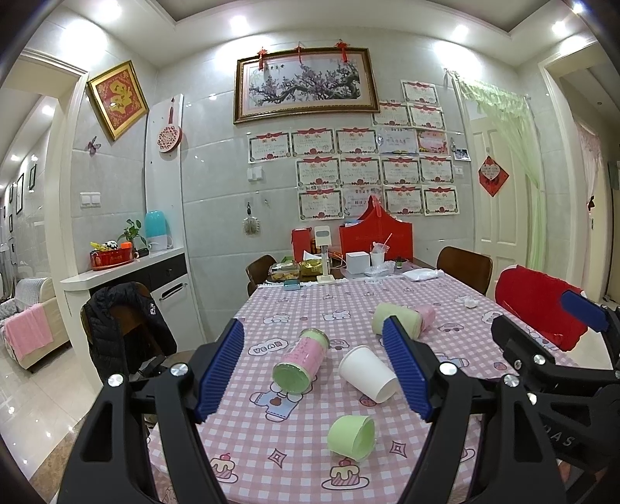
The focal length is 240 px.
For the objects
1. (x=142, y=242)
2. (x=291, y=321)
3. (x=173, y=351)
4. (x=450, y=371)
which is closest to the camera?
(x=450, y=371)

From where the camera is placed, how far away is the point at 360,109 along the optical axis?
131.6 cm

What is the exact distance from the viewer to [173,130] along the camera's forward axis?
1.320m

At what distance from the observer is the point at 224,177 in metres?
1.452

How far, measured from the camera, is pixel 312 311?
0.727 metres

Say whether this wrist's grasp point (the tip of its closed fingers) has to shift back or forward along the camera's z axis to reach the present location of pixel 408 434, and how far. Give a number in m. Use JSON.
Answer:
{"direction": "forward", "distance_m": 0.115}

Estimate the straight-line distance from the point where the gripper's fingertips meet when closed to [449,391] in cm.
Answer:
8.4

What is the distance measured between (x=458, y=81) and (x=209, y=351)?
217.7 centimetres

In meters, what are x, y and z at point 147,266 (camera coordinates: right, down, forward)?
(-0.934, 0.042, 1.128)

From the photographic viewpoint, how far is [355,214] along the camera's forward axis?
1.469m

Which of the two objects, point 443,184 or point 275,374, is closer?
point 275,374

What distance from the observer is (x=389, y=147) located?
137.6 centimetres

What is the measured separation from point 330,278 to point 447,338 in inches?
24.57

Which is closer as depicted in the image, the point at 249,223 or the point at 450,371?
the point at 450,371

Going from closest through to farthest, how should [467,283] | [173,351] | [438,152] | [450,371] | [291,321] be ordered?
[450,371] < [291,321] < [467,283] < [173,351] < [438,152]

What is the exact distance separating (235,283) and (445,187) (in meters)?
1.599

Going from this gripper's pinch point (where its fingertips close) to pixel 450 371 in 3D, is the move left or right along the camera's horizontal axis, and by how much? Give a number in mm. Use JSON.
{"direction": "right", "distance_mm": 52}

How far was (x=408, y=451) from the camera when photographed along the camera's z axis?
0.217 metres

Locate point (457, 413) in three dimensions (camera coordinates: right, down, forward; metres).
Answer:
(0.045, 0.048, 0.052)

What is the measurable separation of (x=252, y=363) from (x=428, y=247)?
4.613ft

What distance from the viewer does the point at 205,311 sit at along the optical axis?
1.628m

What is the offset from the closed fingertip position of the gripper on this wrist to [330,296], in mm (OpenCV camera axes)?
(64, 97, 701)

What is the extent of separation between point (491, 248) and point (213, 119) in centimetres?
279.5

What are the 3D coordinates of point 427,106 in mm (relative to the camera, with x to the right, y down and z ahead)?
(817, -1080, 1299)

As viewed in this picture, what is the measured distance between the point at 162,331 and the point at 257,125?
1.354 metres

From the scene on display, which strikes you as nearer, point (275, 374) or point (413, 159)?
point (275, 374)

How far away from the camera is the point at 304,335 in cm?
45.6
